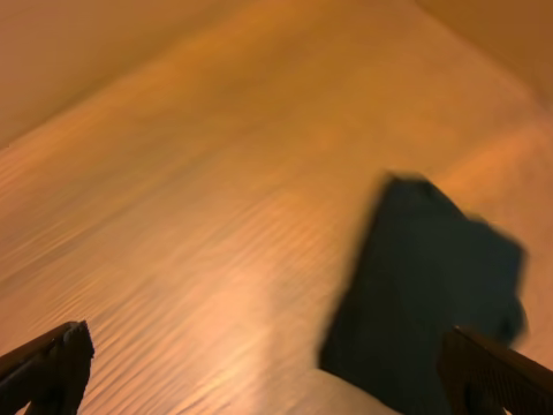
Is the surface at column 365, row 25 more in the foreground than the surface at column 9, row 30?
No.
Is the surface at column 328, row 315 less than 20 cm away from where the picture was taken?
No.
How far is the surface at column 491, row 389 from where the picture was taken?
Roughly 7.7 cm from the viewpoint.
What depth would a depth sensor at the camera report for the surface at column 219, row 156?
About 45.3 cm.
distance from camera to the surface at column 408, row 150?
About 45.5 cm from the camera.
distance camera the surface at column 96, row 269
It's 40.4 cm away.
